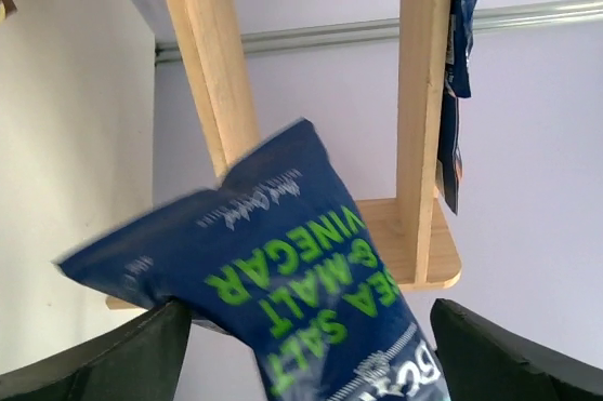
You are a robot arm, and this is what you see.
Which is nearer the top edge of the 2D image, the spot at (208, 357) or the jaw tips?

The jaw tips.

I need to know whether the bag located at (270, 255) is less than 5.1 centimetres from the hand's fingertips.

Yep.

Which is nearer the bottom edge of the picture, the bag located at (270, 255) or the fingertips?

The fingertips.

